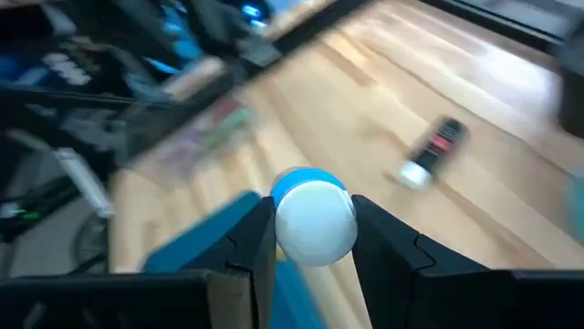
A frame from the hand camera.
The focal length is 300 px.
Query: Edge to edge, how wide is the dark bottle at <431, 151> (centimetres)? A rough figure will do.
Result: approx. 3 cm
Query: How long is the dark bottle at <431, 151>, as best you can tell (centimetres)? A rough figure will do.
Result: approx. 10 cm
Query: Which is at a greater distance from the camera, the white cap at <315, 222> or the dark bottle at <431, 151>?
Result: the dark bottle
